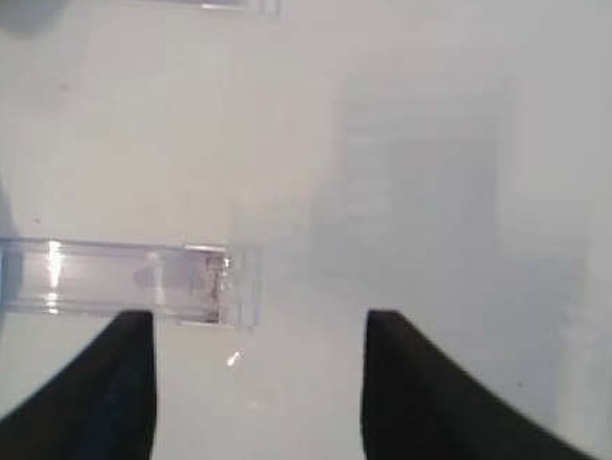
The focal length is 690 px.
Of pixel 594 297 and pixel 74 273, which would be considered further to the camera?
pixel 594 297

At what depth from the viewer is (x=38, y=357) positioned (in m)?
0.319

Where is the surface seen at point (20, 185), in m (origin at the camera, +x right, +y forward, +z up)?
(-0.132, 0.312, 0.021)

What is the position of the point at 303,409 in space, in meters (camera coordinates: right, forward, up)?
(-0.001, 0.334, -0.086)

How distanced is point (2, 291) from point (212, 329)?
0.099m

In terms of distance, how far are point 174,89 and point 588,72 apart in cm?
19.6

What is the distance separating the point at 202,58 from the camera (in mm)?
316

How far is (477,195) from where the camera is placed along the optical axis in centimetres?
33.5

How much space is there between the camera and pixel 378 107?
0.327m

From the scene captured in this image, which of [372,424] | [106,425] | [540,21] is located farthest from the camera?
[540,21]

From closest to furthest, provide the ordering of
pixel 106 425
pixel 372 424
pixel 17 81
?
pixel 106 425 → pixel 372 424 → pixel 17 81

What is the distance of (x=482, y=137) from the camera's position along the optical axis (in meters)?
0.333

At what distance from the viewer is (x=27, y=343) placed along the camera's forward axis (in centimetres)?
31.8

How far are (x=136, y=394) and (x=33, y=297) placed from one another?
0.779 ft

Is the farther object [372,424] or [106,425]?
[372,424]

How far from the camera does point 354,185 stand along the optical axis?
32.8 cm

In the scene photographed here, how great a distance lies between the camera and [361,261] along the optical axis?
1.087 feet

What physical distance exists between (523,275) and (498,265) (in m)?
0.013

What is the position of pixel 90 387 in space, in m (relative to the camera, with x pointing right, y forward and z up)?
(-0.028, 0.088, -0.020)

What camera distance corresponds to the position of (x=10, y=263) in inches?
12.35

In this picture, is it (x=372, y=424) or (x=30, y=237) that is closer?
(x=372, y=424)

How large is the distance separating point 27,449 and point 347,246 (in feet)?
0.859

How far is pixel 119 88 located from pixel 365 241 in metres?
0.137
